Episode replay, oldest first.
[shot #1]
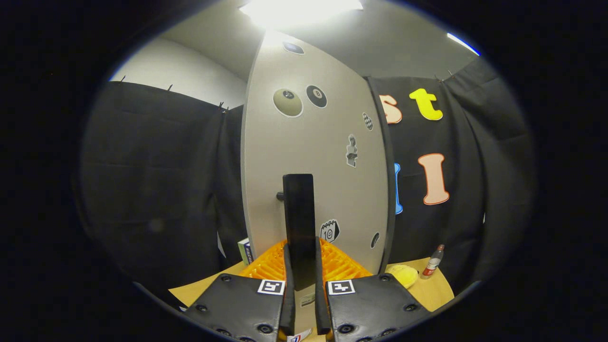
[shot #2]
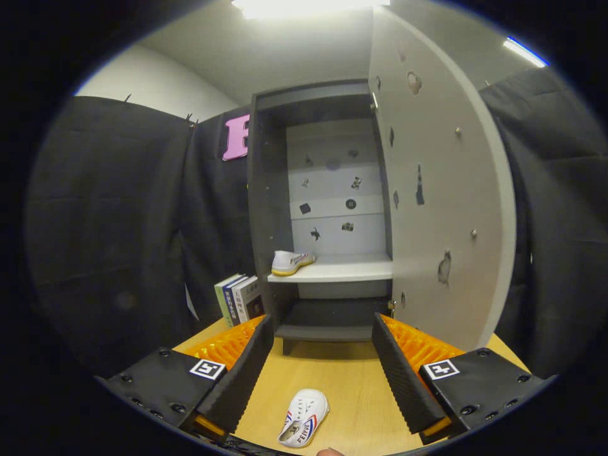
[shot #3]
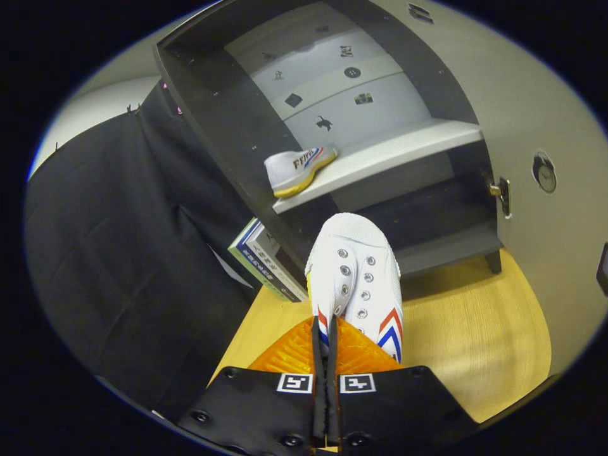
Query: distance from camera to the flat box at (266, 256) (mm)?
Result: About 435 millimeters from the camera.
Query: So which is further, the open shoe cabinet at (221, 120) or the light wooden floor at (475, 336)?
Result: The open shoe cabinet is further away.
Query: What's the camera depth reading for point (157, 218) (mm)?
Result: It's 776 millimeters away.
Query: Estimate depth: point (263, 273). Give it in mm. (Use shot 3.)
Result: The depth is 469 millimeters.
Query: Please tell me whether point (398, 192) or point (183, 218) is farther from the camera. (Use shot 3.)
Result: Point (183, 218) sits farther back.
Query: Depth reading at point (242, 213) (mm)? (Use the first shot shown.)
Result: 716 millimeters.
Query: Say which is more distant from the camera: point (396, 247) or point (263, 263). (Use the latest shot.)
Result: Point (263, 263) is farther.
